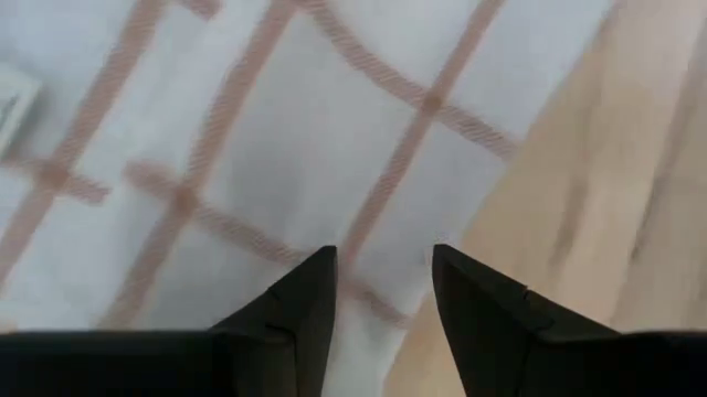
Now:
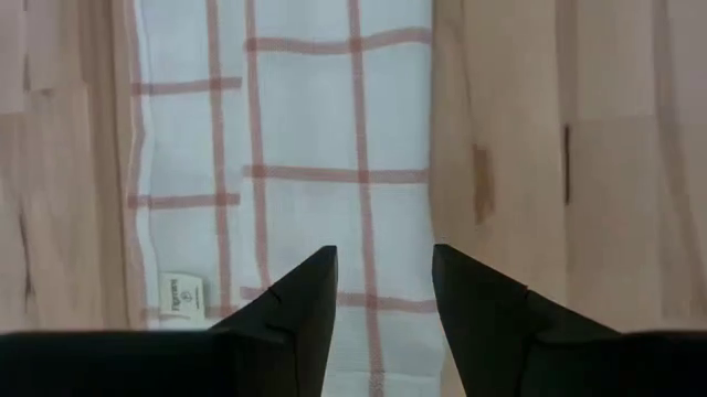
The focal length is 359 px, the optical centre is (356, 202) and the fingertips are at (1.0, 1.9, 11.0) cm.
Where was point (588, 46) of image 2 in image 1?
out of view
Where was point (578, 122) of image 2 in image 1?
[671, 178]
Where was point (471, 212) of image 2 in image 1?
[546, 262]
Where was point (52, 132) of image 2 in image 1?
out of view
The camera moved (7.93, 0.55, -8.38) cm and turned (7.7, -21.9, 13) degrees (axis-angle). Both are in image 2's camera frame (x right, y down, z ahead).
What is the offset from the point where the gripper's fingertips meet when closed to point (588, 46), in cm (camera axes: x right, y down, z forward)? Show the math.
Match in image 1: out of view, so can't triangulate
Depth ≈ 18.1 cm
Right of the camera ≈ 11.8 cm
Down from the camera ≈ -8.0 cm
Offset = (right, down, depth) − fingertips = (11.8, -8.0, 18.1) − (1.0, 1.9, 11.0) = (10.8, -9.9, 7.1) cm
Between the fingers? no
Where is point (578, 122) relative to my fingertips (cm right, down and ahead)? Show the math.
Match in image 1: (671, 178)
Lens distortion: small
Without the rotation = (671, 178) rotated by (-7.7, 21.9, -13) degrees = (1029, 91)
Shift in x = 1029 − 578 = 451 px
Pixels from centre = 1029 − 356 = 673 px
Depth = (focal length × move right − pixels from centre × move ahead) ÷ shift = (359 × 7.93 − 673 × (-8.38)) ÷ 451 = (2846.87 − (-5639.74)) ÷ 451 = 8486.61 ÷ 451 = 18.8 cm
Right of the camera ≈ 11.8 cm
Down from the camera ≈ -4.2 cm
Offset = (right, down, depth) − fingertips = (11.8, -4.2, 18.8) − (1.0, 1.9, 11.0) = (10.8, -6.1, 7.8) cm
Between the fingers? no
